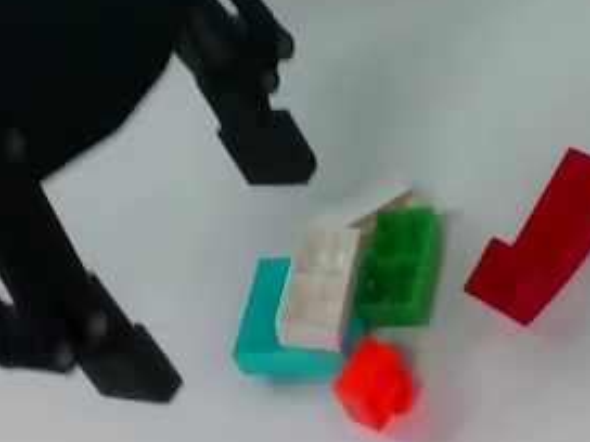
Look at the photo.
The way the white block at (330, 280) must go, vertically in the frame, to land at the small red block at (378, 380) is down.
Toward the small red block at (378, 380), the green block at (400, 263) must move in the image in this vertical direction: down.
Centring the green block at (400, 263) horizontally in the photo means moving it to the left.
